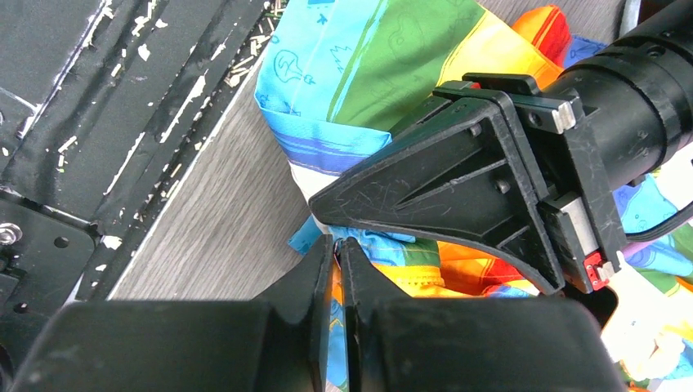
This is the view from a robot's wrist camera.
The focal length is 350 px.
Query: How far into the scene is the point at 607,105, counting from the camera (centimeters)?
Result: 13.8
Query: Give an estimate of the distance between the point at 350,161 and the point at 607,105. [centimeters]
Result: 10.4
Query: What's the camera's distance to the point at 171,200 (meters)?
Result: 0.199
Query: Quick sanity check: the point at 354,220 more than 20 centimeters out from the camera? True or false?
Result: False
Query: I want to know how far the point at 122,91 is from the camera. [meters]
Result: 0.176
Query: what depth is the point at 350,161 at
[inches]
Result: 5.9
